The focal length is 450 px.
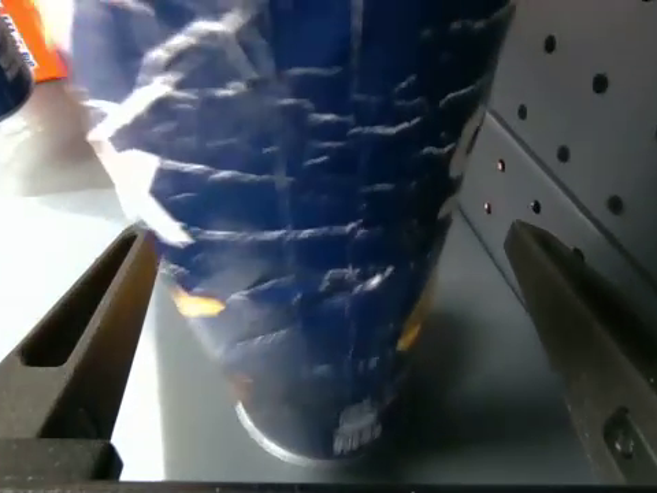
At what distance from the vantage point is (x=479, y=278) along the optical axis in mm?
206

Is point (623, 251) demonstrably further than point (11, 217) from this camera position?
No

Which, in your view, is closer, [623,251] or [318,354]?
[318,354]

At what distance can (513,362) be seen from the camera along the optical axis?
182 millimetres

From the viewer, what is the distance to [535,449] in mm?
162

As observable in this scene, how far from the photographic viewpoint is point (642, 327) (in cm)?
8.5

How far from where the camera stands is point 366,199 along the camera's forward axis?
2.60 inches

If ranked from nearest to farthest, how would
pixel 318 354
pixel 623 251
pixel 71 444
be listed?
pixel 71 444 → pixel 318 354 → pixel 623 251

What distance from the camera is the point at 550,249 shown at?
10.6 cm

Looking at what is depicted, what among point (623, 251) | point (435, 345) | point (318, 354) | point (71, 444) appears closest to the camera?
point (71, 444)

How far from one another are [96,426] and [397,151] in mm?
73

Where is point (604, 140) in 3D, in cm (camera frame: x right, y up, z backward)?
(7.7, 3.0, -12.9)

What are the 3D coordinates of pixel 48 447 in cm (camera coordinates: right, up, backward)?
(-3.9, -2.8, -6.0)

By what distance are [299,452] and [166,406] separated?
60 mm

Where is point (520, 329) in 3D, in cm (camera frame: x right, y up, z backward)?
(8.0, -3.5, -19.0)

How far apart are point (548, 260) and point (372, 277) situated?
0.047 metres

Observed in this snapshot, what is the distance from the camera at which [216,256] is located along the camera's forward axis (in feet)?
0.242

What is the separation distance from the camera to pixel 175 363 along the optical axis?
7.38 inches

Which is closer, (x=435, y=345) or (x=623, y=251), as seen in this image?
(x=623, y=251)

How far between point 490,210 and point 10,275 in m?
0.232

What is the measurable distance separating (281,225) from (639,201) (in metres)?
0.106

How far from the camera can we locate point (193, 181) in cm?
6.1

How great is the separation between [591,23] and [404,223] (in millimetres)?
95
